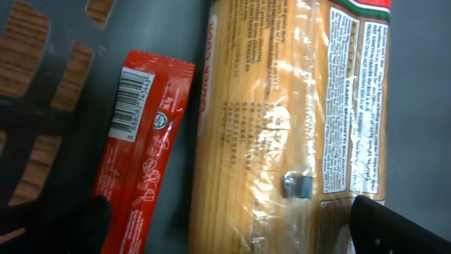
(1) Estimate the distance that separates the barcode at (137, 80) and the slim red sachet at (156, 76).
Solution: 0.8 cm
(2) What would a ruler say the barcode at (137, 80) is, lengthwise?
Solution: 3.0 cm
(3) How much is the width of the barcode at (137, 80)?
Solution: 1.2 cm
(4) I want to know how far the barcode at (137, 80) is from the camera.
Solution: 9.7 cm
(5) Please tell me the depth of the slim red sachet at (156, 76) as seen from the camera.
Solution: 9.8 cm
